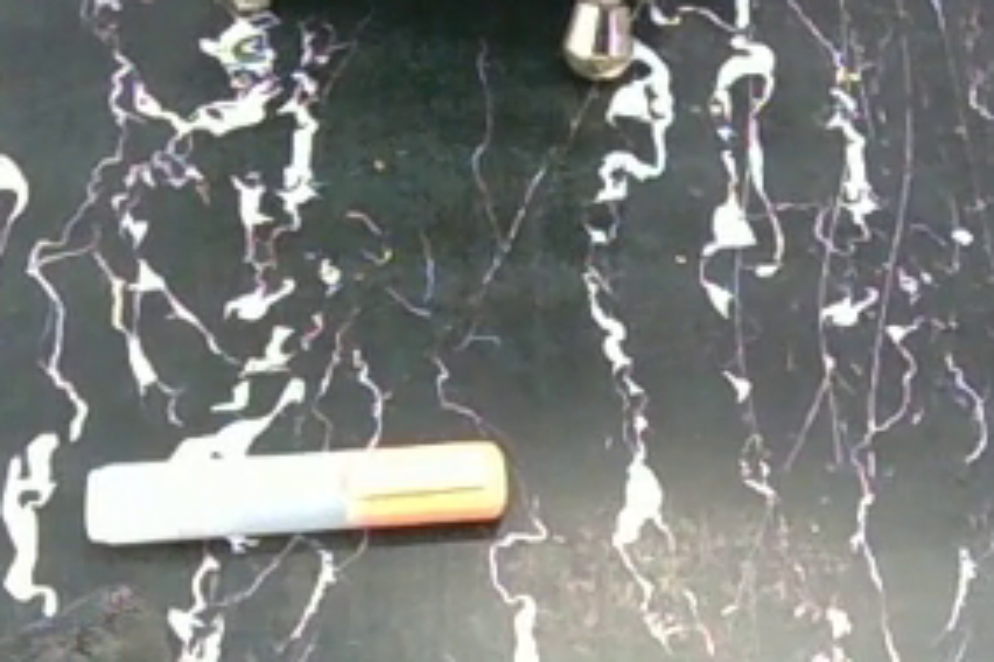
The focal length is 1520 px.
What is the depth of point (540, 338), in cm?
48.0
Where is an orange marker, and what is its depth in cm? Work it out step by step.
Pixel: (425, 485)
Endpoints: (84, 507), (507, 480)
Apparent span = sqrt((507 - 84)^2 + (507 - 480)^2) = 424 px
Real span: about 11.9 cm
Depth = focal length * real span / apparent span = 1520 * 11.9 / 424 = 42.7 cm
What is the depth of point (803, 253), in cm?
50.8
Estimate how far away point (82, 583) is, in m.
0.424
